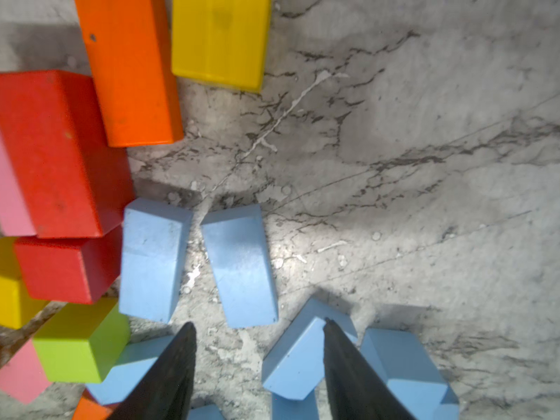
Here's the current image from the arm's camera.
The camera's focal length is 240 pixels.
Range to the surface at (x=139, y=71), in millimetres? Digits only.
85
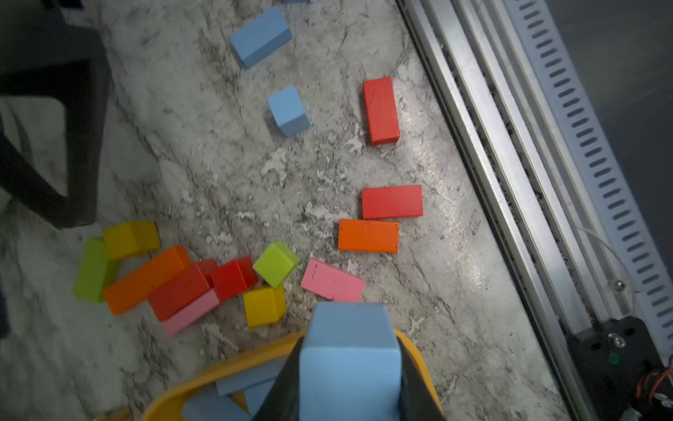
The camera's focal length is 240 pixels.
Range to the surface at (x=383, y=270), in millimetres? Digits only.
245
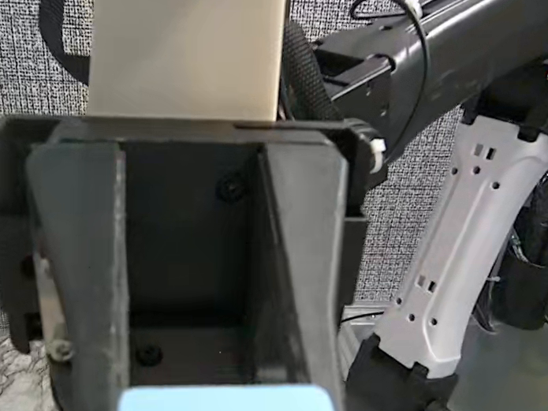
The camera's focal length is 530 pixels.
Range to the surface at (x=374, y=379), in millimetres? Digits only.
467
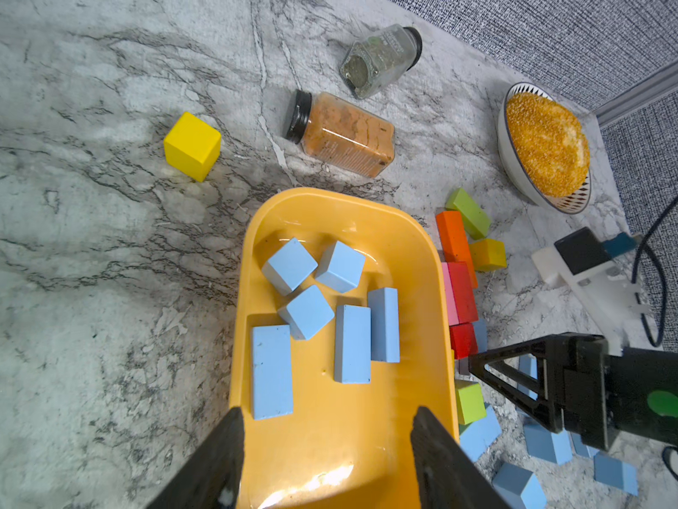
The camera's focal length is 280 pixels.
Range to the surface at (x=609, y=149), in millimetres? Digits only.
703
